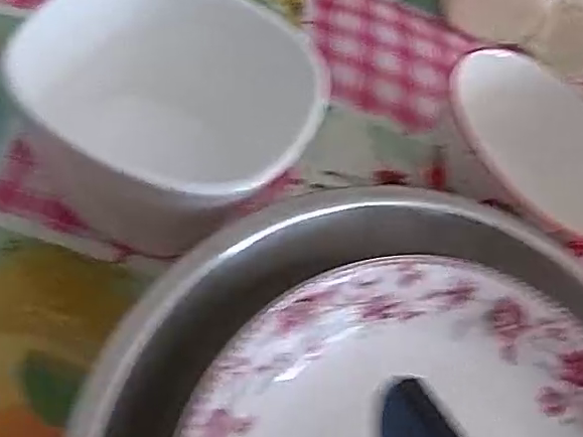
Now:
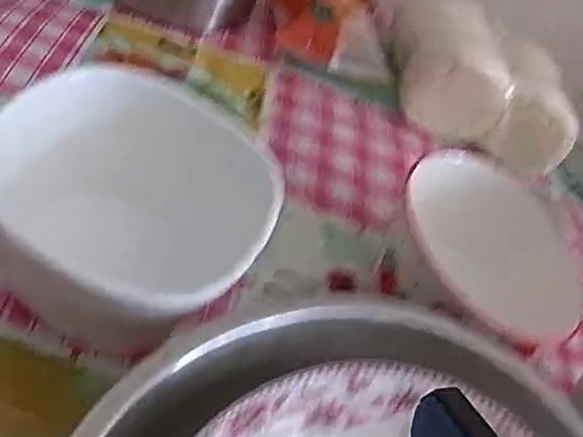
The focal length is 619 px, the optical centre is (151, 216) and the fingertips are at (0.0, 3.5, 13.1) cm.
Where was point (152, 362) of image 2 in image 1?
[198, 255]
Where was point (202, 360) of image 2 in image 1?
[249, 252]
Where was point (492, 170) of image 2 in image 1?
[539, 70]
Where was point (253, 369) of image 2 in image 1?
[302, 262]
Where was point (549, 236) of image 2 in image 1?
out of view
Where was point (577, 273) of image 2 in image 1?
out of view
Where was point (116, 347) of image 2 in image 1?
[161, 245]
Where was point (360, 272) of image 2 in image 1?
[409, 169]
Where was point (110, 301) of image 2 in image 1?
[155, 194]
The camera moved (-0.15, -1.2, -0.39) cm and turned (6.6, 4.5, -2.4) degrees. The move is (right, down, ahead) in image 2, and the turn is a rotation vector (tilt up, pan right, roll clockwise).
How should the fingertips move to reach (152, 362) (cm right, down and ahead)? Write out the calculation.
Match in image 1: (198, 255)
Lens distortion: too large to triangulate
Depth ≈ 18.2 cm
Right of the camera = (x − centre x) × depth / focal length = (152 − 151) × 18.2 / 619 = 0.0 cm
Down from the camera = (y − centre y) × depth / focal length = (362 − 216) × 18.2 / 619 = 4.3 cm
From the fingertips = (right, down, depth) − fingertips = (0.0, 4.3, 18.2) − (0.0, 3.5, 13.1) = (0.0, 0.8, 5.1) cm
Is that point where the fingertips would close? no
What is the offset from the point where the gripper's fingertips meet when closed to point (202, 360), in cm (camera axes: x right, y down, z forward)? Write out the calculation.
Match in image 1: (249, 252)
Lens distortion: too large to triangulate
Depth ≈ 18.9 cm
Right of the camera = (x − centre x) × depth / focal length = (202 − 151) × 18.9 / 619 = 1.6 cm
Down from the camera = (y − centre y) × depth / focal length = (360 − 216) × 18.9 / 619 = 4.4 cm
From the fingertips = (right, down, depth) − fingertips = (1.6, 4.4, 18.9) − (0.0, 3.5, 13.1) = (1.6, 0.9, 5.8) cm
Is that point where the fingertips would close? no
